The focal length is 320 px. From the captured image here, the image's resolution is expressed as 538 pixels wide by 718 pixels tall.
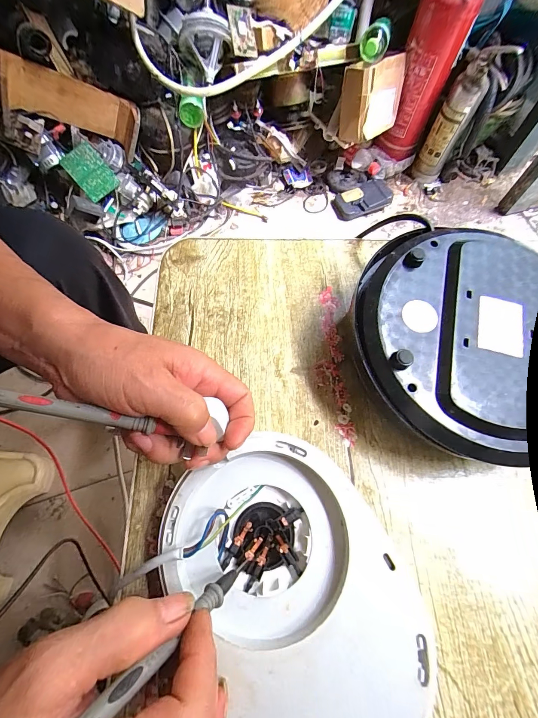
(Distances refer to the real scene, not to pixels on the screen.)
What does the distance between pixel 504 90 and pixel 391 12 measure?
0.390 m

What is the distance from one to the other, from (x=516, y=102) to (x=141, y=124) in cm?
112.5

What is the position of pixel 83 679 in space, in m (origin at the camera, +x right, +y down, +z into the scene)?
(-0.080, 0.138, 0.137)

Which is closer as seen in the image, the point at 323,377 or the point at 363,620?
the point at 363,620

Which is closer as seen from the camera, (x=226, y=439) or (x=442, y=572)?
(x=226, y=439)

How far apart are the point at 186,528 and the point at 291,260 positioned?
293 mm

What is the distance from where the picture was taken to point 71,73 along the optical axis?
80.9 centimetres

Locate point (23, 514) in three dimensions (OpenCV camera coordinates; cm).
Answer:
(-51.1, 32.4, 66.4)

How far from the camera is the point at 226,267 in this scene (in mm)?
369

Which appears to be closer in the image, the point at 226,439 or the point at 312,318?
the point at 226,439

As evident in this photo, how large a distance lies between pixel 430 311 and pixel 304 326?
12.0 cm

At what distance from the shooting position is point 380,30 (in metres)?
0.765

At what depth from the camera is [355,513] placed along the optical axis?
0.226 metres

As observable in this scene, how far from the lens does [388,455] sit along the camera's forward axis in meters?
0.291

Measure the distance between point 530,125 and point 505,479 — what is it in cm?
127.7

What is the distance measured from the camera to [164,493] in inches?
10.57

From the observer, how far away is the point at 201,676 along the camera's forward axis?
146 mm

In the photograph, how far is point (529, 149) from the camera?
1.052m

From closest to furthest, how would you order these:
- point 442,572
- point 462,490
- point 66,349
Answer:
point 66,349 < point 442,572 < point 462,490

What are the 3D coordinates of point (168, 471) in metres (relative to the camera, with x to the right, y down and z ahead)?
(-0.087, 0.097, 0.276)

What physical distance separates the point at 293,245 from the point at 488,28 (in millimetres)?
1129

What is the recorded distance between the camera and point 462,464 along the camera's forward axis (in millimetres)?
291

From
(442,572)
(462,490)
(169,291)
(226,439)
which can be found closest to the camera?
(226,439)
